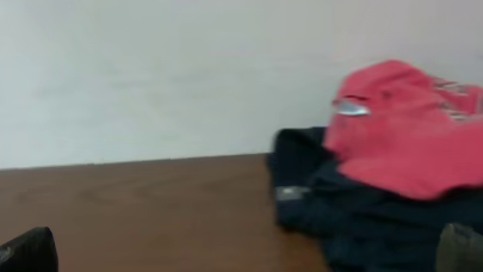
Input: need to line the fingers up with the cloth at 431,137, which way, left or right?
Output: right
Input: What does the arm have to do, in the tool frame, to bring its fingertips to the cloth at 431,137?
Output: 171 mm to the right, then 94 mm down, then 244 mm forward
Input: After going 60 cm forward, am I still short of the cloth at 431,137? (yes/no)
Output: no
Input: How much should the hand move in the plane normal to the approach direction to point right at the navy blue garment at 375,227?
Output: 121 mm to the right, then 171 mm down
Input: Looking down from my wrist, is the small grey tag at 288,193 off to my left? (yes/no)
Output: no
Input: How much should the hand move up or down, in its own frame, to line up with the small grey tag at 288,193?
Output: 196 mm down
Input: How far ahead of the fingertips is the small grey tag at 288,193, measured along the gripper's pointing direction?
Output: 299 mm
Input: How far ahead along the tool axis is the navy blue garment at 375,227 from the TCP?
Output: 213 mm
